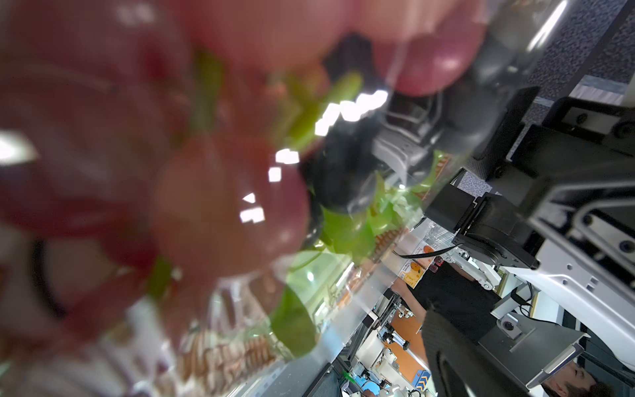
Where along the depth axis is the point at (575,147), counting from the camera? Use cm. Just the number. 13.9
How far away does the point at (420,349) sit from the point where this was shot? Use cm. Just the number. 129.7
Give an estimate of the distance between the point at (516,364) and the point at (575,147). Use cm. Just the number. 72.4
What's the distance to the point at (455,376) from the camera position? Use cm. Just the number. 7.8
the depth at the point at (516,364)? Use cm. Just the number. 58.7
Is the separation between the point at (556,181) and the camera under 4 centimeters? No
